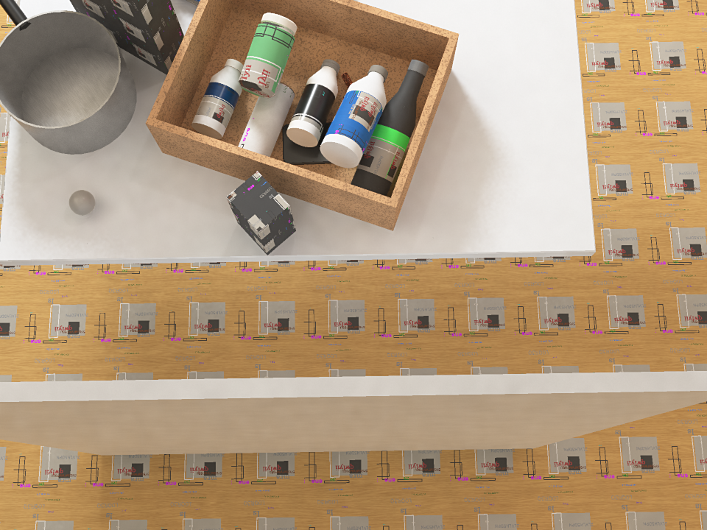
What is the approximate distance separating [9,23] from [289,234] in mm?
1300

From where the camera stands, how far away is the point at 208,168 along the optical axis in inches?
57.85

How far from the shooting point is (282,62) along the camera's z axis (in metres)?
1.403

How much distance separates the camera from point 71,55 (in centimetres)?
151.8

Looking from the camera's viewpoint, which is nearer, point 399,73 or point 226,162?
point 226,162

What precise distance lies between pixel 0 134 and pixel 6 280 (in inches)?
14.79

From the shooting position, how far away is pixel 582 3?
90.66 inches

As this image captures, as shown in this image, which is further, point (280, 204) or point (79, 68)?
point (79, 68)

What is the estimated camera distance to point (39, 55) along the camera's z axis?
58.94 inches

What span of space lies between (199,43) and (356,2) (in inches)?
10.15

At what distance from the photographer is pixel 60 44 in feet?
4.927

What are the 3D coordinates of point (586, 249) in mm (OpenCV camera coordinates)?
(370, -24, 1430)

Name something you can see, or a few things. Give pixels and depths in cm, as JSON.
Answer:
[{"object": "can", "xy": [267, 121], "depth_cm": 143.0}, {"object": "bottle", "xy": [314, 105], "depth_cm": 142.8}]

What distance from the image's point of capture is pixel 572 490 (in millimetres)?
2004

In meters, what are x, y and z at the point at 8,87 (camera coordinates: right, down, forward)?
(-0.553, -0.284, 1.446)

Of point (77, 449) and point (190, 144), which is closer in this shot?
point (190, 144)

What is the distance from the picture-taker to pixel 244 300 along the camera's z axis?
211.7 centimetres

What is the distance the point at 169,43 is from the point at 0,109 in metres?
0.997
